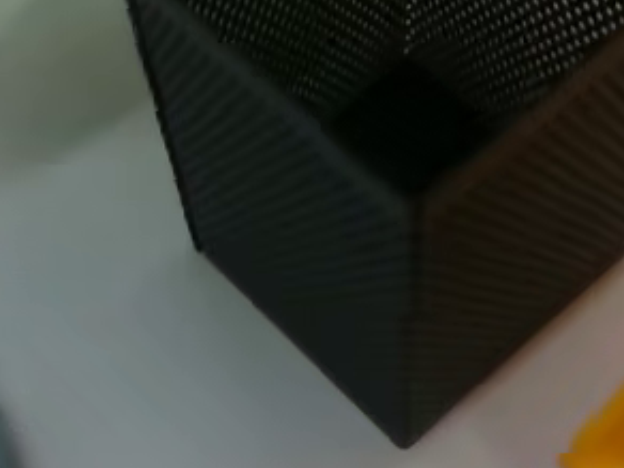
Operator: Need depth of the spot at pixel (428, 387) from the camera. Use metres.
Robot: approximately 0.256 m
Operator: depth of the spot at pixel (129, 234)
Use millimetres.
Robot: approximately 309 mm
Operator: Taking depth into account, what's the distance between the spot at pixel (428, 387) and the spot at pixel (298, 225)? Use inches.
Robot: approximately 1.9 in
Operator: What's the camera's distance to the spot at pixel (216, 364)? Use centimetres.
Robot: approximately 29.1 cm
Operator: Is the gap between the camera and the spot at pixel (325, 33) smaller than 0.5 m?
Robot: yes
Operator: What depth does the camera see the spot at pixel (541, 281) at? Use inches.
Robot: approximately 10.3 in
